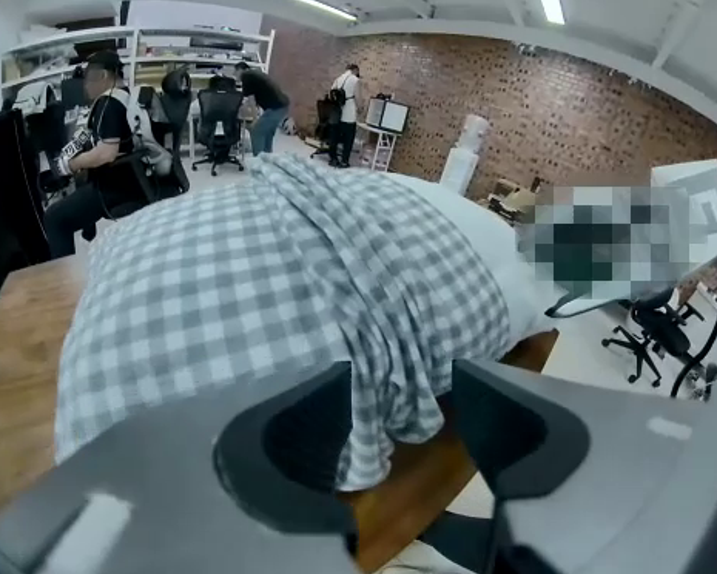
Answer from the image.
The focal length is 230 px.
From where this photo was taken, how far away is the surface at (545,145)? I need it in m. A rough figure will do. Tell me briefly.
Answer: 1.9 metres, roughly.
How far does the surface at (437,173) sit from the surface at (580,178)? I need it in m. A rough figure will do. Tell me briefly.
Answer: That's roughly 1.9 metres.
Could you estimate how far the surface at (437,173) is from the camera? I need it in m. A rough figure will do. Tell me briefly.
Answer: That's 2.9 metres.
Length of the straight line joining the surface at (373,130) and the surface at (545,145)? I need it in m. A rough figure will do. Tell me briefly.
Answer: Around 2.3 metres.
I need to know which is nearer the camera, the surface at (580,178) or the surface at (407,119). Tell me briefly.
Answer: The surface at (580,178), by the look of it.
